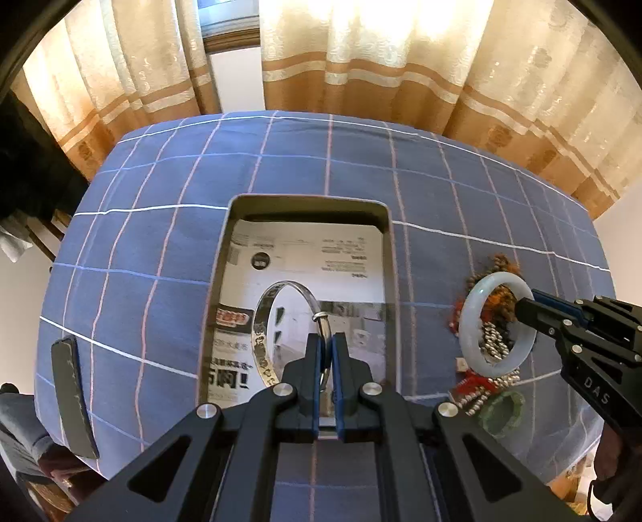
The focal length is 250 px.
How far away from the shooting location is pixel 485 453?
45 mm

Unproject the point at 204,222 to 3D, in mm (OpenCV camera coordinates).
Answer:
(-135, -61, 251)

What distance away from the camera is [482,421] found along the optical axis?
17.9 centimetres

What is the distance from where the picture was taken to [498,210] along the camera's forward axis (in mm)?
293

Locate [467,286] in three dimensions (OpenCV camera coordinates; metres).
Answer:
(0.163, 0.011, 0.245)

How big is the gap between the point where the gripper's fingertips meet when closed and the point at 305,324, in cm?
9.0

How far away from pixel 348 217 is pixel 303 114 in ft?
0.72

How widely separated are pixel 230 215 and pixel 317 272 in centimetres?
9.9

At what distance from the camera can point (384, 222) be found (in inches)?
9.22

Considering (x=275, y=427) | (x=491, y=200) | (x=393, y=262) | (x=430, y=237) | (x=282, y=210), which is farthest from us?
(x=491, y=200)

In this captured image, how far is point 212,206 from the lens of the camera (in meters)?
0.26

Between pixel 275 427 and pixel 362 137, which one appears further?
pixel 362 137

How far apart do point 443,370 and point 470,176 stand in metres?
0.29

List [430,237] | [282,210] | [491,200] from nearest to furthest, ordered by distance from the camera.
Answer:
[282,210], [430,237], [491,200]

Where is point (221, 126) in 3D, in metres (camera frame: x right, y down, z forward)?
(-0.161, -0.238, 0.315)

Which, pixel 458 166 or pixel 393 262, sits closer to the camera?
pixel 393 262

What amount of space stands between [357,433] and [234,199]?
21.1 cm

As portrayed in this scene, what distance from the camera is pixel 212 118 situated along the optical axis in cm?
32.5

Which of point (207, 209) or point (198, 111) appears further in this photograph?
point (198, 111)

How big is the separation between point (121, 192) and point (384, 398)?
16.40 inches

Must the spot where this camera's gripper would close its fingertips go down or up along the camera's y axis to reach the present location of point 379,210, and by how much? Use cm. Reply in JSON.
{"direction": "up", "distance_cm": 9.8}

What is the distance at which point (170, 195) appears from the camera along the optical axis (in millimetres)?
263

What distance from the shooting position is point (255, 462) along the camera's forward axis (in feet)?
0.15

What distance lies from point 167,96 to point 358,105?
0.54 m

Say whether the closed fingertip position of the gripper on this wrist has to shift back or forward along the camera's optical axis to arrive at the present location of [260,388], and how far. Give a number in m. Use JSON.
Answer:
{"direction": "forward", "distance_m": 0.064}

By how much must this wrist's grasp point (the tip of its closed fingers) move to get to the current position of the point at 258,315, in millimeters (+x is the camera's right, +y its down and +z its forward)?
(-42, -10, 23)

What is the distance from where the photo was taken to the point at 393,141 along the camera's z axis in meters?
0.32
